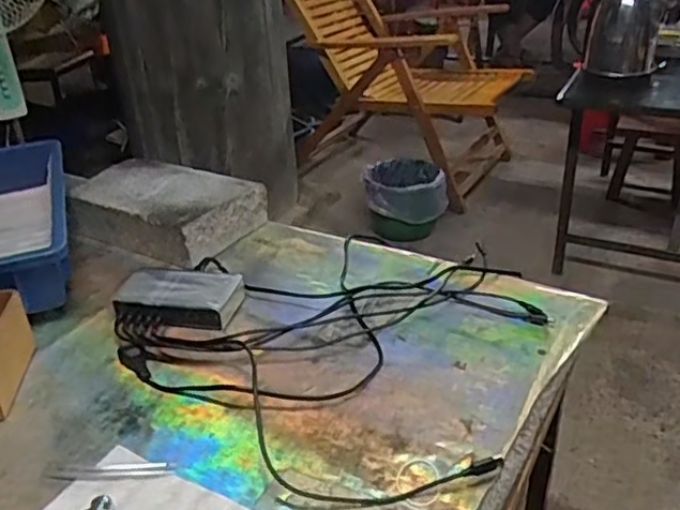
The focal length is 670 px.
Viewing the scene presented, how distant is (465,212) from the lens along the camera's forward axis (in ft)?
6.297

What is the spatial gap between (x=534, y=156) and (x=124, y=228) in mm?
1562

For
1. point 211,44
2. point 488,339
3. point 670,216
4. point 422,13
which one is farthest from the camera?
point 422,13

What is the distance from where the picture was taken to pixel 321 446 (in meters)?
0.557

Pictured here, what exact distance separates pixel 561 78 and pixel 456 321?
61.70 inches

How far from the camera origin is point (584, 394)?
1.307m

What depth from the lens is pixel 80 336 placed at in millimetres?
690

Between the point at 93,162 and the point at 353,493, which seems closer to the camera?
the point at 353,493

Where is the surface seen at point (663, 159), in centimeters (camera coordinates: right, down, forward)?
(94.0, -27.9, 194.3)

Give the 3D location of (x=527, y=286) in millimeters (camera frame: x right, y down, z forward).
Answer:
(204, 34, 729)

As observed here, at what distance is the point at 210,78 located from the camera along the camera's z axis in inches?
62.57

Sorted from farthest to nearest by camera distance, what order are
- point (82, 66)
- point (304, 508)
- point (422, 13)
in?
point (82, 66), point (422, 13), point (304, 508)

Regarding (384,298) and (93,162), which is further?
(93,162)

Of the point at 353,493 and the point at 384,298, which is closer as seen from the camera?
the point at 353,493

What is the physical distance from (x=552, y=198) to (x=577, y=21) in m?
0.722

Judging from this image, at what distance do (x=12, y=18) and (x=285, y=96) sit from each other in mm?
724

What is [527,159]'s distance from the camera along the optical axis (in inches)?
82.18

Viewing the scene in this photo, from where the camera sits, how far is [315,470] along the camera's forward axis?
537 millimetres

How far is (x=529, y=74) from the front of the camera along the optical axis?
6.495 feet

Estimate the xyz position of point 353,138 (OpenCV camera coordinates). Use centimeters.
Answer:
(5.0, -41.3, 237.8)

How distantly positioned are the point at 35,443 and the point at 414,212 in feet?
4.343

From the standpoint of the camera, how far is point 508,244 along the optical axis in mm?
1861

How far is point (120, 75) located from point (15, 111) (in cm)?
36.2
